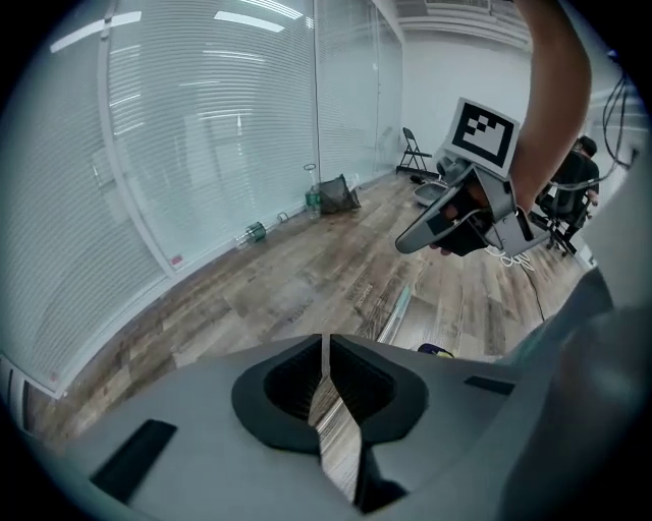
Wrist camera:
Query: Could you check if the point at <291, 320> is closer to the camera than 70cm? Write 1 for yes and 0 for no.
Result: 1
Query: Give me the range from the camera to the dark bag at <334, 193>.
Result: About 90.6cm.
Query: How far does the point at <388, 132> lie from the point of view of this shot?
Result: About 178.5cm.
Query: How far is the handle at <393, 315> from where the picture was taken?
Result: About 44.7cm.
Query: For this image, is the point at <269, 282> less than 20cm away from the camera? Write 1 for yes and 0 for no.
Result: 0
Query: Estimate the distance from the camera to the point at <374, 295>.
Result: About 51.1cm.
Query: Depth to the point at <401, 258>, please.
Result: About 65.7cm.
